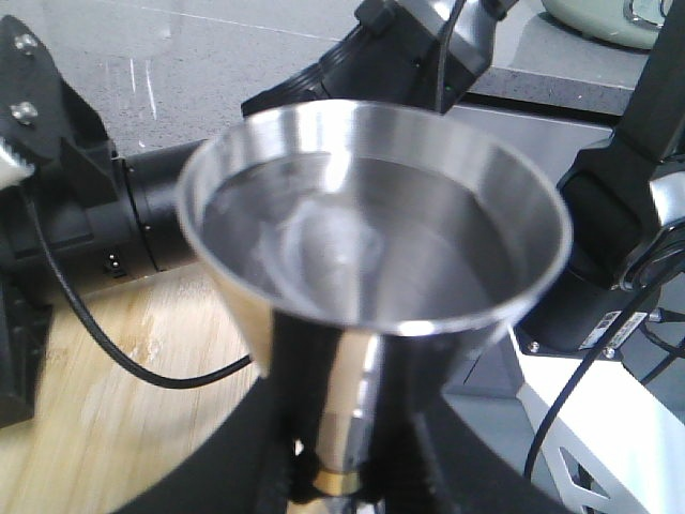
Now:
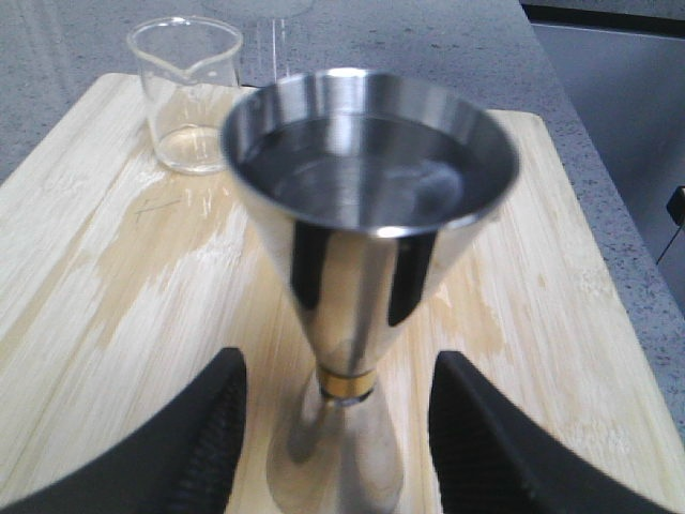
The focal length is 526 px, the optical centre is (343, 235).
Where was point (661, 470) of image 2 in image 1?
out of view
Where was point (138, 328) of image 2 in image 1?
out of view
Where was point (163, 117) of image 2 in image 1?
out of view
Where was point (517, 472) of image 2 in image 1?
on the gripper
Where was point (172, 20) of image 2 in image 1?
out of view
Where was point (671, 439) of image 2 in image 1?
out of view
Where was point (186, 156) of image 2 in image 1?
out of view
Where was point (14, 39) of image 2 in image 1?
out of view
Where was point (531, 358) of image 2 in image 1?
out of view
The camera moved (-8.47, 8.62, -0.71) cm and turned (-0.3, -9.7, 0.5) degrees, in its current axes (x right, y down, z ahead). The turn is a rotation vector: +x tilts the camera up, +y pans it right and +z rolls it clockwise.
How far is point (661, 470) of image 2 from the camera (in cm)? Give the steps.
Same point in image 1: out of view, so can't triangulate
Estimated depth ≈ 17.4 cm
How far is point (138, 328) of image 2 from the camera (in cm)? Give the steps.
Same point in image 1: out of view, so can't triangulate
Estimated depth ≈ 19.3 cm
